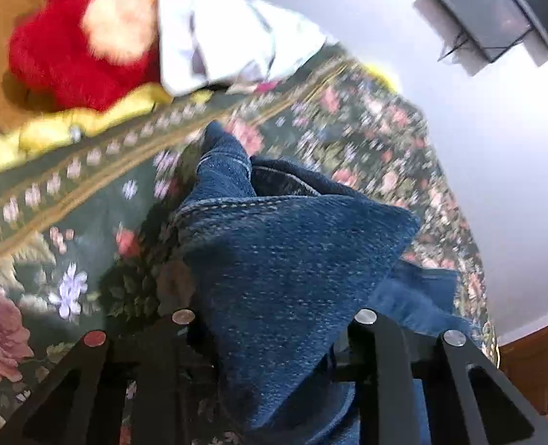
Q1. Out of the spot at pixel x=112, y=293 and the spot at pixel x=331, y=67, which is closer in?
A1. spot at pixel x=112, y=293

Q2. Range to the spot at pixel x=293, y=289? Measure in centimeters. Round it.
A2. 8

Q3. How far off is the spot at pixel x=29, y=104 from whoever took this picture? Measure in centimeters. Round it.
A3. 24

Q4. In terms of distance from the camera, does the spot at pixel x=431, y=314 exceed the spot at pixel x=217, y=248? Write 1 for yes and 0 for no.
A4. 1

